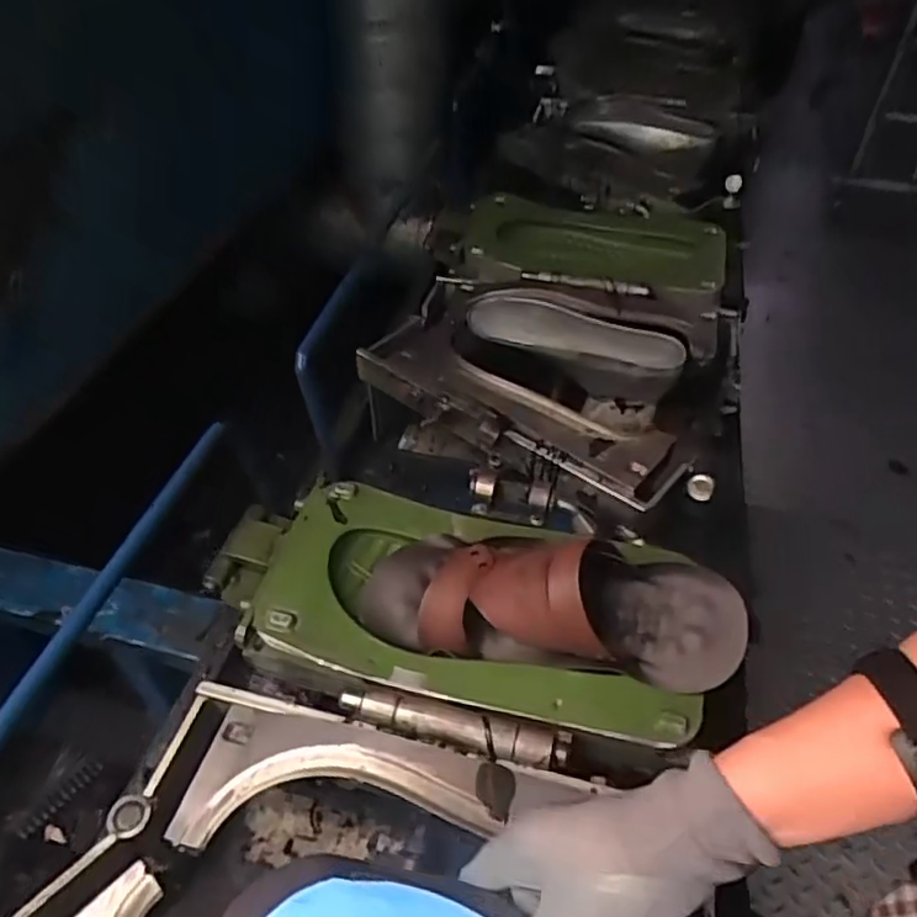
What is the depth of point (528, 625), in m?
0.503
